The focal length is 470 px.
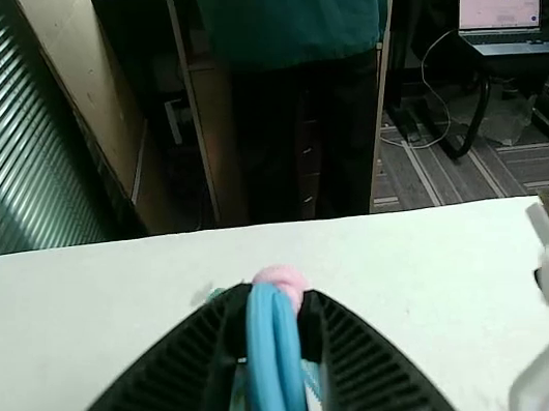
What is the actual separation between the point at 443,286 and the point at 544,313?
0.10 metres

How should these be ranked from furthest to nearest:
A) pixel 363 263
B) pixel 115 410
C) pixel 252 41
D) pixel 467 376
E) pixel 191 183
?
pixel 191 183 > pixel 252 41 > pixel 363 263 > pixel 467 376 > pixel 115 410

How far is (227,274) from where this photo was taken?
54.6 cm

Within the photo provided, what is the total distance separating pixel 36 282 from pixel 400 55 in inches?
81.95

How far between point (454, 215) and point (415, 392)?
1.751 feet

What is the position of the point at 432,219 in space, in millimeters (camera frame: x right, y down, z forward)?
(197, 18, 576)

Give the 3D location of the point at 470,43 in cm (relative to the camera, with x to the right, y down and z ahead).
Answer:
(75.4, -62.0, 178.9)

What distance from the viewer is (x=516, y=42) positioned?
175.6cm

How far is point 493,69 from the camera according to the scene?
1704mm

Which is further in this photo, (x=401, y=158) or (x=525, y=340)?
(x=401, y=158)

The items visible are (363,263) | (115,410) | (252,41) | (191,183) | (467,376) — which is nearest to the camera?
(115,410)

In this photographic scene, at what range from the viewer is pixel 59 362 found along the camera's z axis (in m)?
0.48

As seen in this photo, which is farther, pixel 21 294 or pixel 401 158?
pixel 401 158

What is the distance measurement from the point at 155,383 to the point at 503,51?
76.07 inches

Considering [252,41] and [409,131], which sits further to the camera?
[409,131]

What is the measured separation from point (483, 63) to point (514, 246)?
1.40 metres

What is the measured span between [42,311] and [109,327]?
0.09m

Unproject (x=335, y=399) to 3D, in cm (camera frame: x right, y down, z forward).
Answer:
(1.1, 3.5, 8.4)

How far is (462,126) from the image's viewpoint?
2.16 meters

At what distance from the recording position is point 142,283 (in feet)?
1.81

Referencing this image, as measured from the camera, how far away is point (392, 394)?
0.08m

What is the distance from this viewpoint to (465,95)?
93.52 inches

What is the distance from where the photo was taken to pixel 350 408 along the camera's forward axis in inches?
3.16
